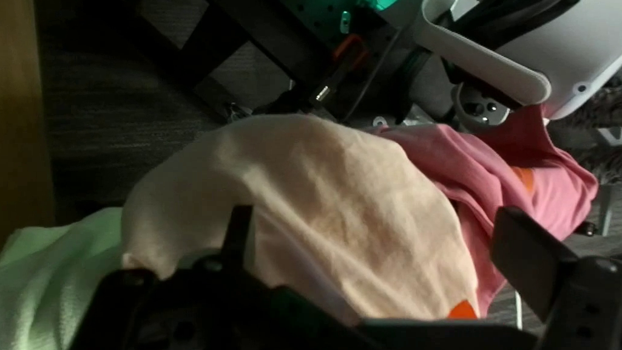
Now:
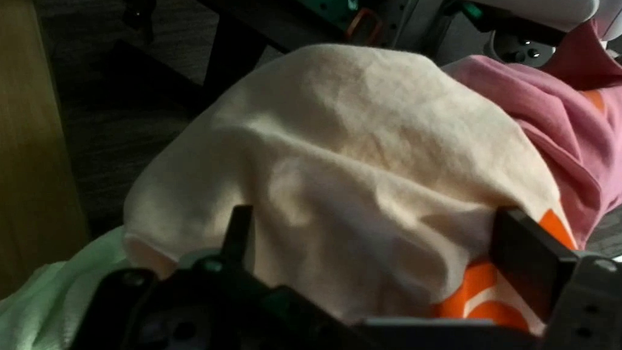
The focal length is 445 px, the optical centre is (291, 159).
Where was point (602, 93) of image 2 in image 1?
[534, 172]
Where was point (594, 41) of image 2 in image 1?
[539, 121]
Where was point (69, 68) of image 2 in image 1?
[41, 0]
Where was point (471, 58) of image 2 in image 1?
[438, 127]
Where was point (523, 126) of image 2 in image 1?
[466, 198]
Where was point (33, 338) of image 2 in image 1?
[29, 323]
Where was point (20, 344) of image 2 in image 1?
[19, 330]
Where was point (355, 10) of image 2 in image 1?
[346, 34]
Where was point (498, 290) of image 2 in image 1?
hidden
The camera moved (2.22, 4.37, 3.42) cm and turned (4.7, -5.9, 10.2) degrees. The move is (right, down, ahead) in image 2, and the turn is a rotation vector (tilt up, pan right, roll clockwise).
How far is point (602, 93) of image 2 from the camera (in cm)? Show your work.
Match in image 1: (534, 172)
Lens distortion: small
Corrected for the turn = (534, 172) rotated by (-4.7, 5.9, -10.2) degrees = (599, 160)
Shift in y = 160 − 93 = 67 px
Pixels from centre = 160 − 159 = 1 px
Depth = (focal length × move down − pixels from centre × move ahead) ÷ shift = (445 × 4.37 − 1 × 3.42) ÷ 67 = (1944.65 − 3.42) ÷ 67 = 1941.23 ÷ 67 = 29.0 cm
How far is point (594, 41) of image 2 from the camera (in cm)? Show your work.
Match in image 1: (539, 121)
Lens distortion: small
Corrected for the turn = (539, 121) rotated by (-4.7, 5.9, -10.2) degrees = (592, 106)
Shift in y = 106 − 41 = 65 px
Pixels from centre = 106 − 159 = -53 px
Depth = (focal length × move down − pixels from centre × move ahead) ÷ shift = (445 × 4.37 − (-53) × 3.42) ÷ 65 = (1944.65 − (-181.26)) ÷ 65 = 2125.91 ÷ 65 = 32.7 cm
